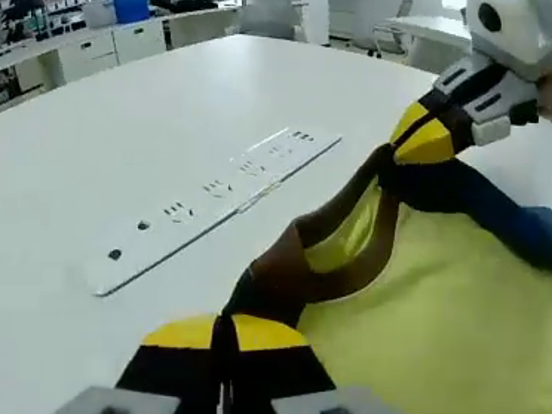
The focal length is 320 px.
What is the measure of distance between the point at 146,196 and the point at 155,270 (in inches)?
3.39

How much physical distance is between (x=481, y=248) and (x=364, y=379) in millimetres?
149

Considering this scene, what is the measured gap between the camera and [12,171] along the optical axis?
0.934 ft

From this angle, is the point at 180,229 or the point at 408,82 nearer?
the point at 180,229

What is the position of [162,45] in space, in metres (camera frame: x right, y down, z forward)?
(-0.793, -1.178, 1.949)

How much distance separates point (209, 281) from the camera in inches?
7.75

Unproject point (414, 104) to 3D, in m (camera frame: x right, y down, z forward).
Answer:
(0.120, -0.082, 0.236)

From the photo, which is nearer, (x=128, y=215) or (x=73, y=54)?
(x=128, y=215)

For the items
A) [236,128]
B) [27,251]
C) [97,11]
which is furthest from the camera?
[97,11]

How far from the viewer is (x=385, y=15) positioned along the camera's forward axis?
12.978 feet

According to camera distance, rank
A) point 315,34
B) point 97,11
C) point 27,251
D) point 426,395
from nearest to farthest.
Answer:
point 426,395
point 27,251
point 97,11
point 315,34

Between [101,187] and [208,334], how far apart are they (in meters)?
0.233

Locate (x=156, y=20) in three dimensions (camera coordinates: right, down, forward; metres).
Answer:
(-0.807, -1.333, 1.821)

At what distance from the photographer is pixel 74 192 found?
0.851 ft

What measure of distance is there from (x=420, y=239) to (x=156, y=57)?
28.95 inches

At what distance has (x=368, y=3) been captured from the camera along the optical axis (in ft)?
12.997

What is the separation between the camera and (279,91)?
0.465 meters

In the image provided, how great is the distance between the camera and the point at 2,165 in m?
0.293

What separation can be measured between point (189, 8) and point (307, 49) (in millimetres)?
2085

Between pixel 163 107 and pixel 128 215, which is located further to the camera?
pixel 163 107

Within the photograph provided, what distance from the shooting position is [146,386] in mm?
64

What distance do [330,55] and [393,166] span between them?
548 millimetres

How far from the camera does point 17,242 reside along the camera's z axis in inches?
7.94
